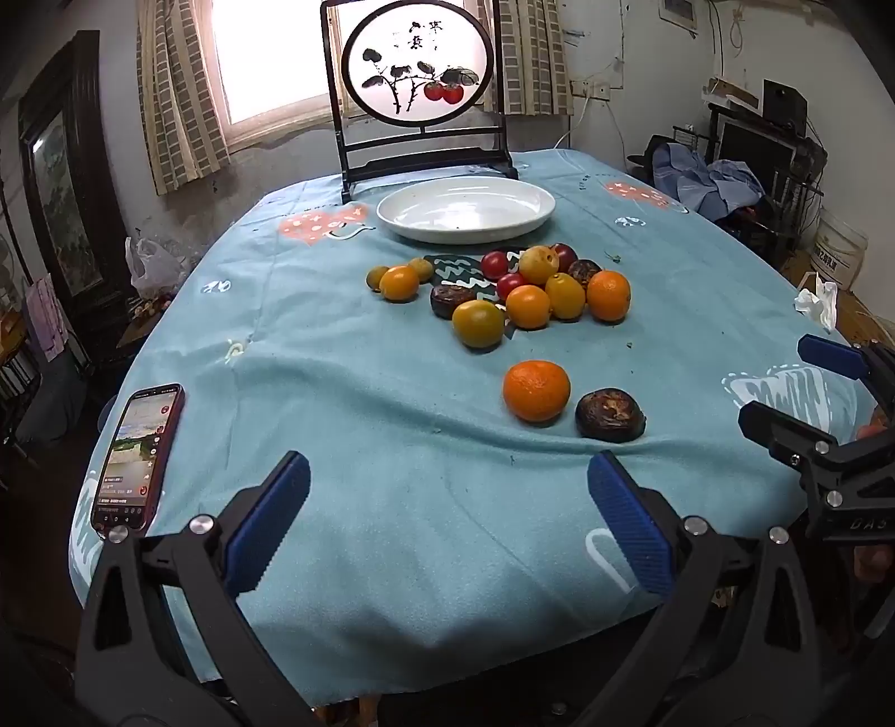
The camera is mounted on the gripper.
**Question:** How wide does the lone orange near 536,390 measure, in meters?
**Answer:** approximately 0.044 m

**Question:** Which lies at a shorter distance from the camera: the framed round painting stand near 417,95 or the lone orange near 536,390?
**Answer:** the lone orange

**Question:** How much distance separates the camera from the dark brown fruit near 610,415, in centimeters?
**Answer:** approximately 19.0 cm

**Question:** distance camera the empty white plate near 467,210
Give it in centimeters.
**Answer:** approximately 48.9 cm

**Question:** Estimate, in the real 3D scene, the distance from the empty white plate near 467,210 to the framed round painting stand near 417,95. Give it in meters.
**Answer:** approximately 0.322 m

